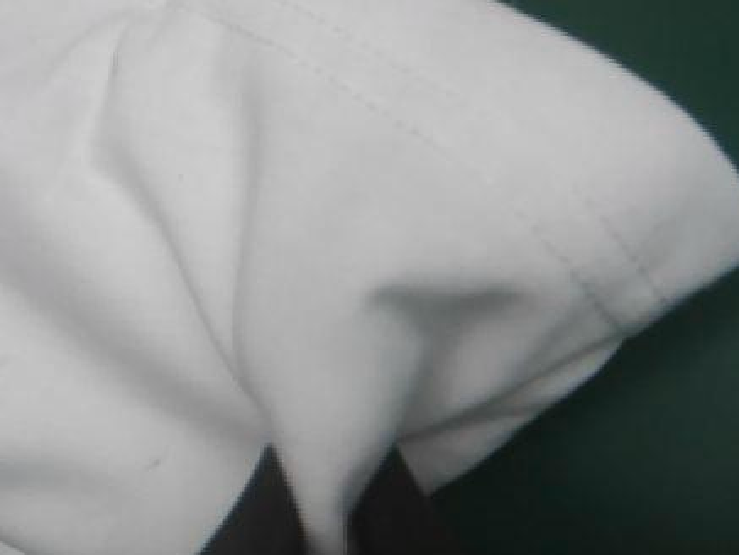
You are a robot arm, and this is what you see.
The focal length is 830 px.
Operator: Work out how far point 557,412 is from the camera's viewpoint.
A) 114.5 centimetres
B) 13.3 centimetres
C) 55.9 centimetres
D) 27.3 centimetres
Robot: B
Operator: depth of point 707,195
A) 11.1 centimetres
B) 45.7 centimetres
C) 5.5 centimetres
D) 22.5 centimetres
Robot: A
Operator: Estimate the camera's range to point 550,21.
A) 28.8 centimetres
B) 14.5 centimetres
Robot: B
